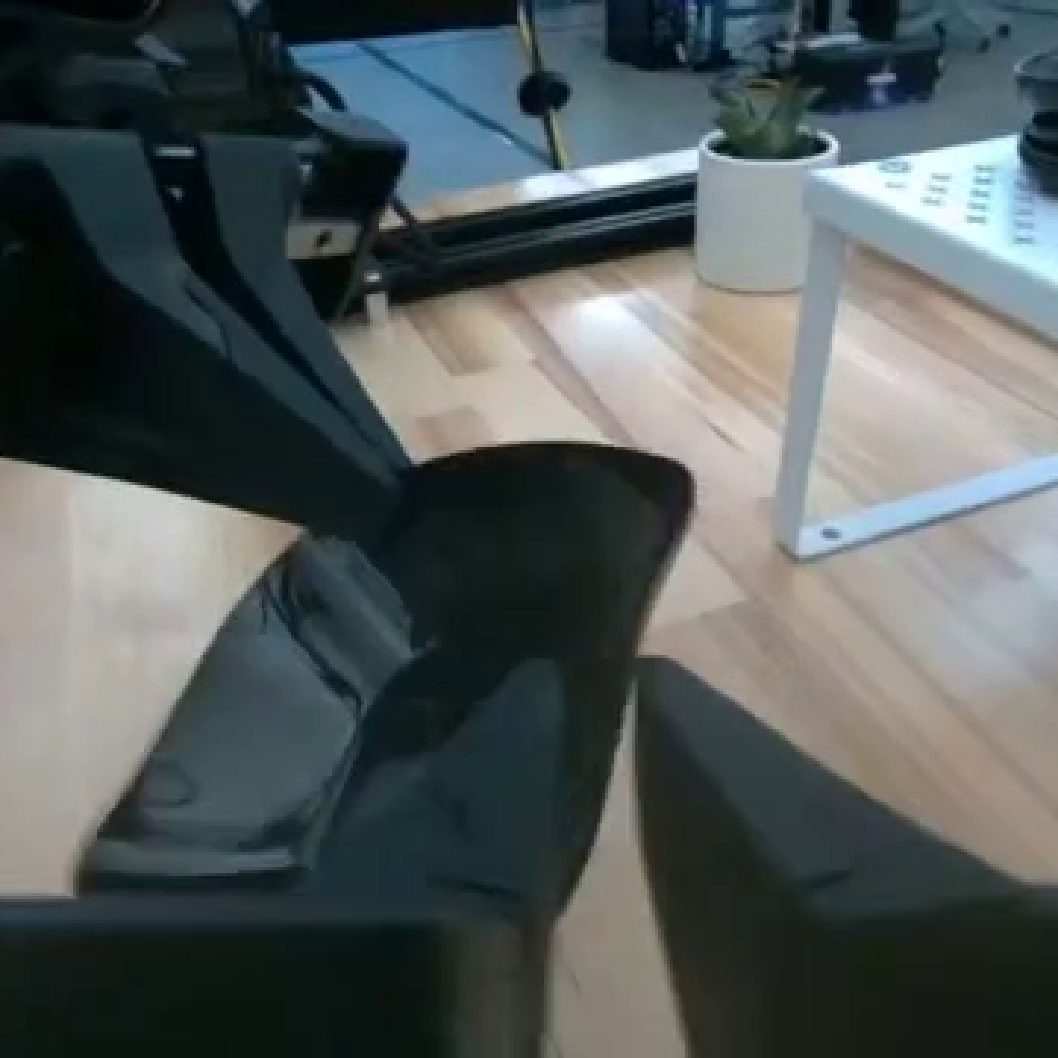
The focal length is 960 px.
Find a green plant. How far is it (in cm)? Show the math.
Location: (765, 104)
Opposite edges: (718, 119), (803, 119)
Size in the image = 803 - 718 = 85 px
Actual size ~ 4.7 cm
Depth = focal length * actual size / size in the image = 960 * 4.7 / 85 = 53.1 cm
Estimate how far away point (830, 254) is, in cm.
28.7
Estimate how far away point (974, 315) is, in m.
0.509
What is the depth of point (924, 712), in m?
0.294
